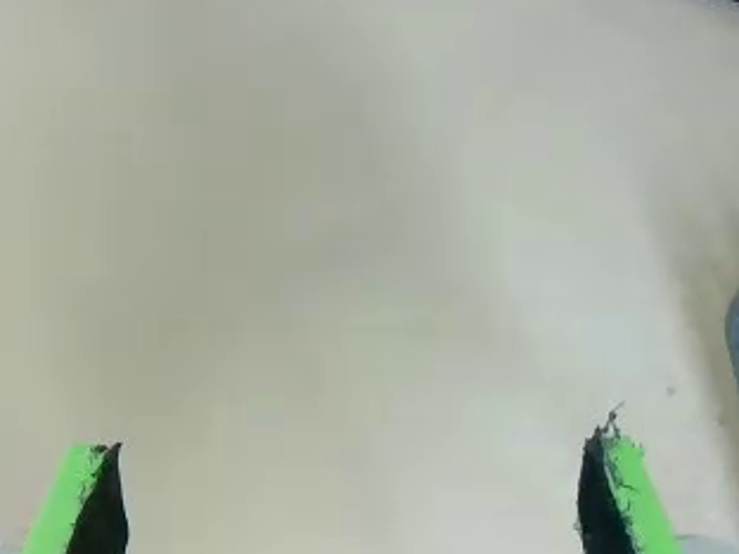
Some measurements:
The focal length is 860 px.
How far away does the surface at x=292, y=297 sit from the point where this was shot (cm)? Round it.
32 cm
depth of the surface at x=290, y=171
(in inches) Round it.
12 in
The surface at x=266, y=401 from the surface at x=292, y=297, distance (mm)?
41 mm
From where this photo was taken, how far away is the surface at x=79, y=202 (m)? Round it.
0.31 m
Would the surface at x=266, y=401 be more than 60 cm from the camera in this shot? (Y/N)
N
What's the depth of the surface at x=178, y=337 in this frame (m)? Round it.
0.32 m
